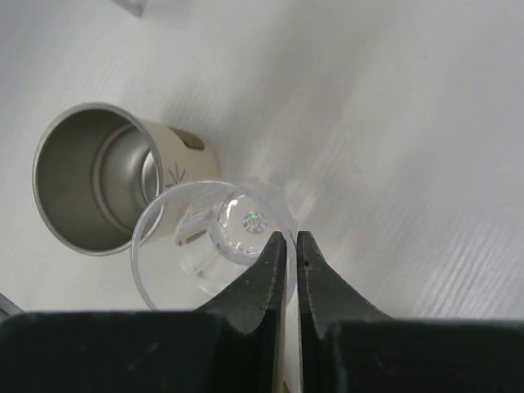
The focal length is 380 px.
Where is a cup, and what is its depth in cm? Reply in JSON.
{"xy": [103, 164], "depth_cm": 24.2}
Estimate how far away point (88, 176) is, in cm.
23.3
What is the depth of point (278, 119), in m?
0.255
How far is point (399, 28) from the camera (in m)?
0.235
